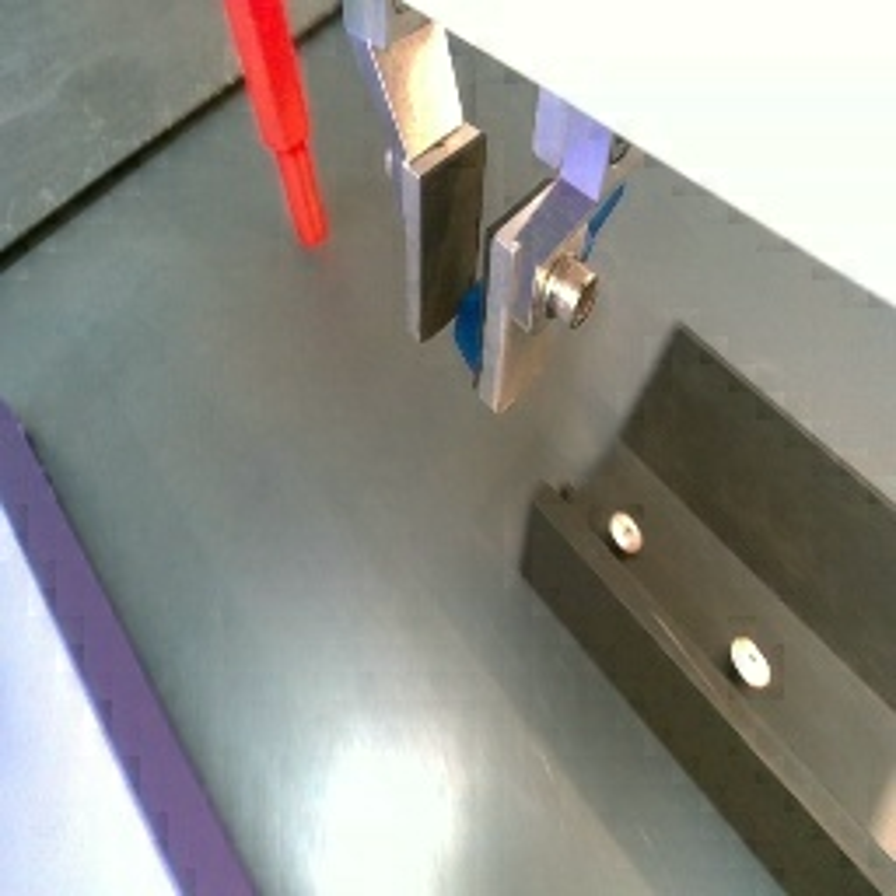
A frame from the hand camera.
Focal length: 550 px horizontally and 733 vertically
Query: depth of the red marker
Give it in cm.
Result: About 20.1 cm
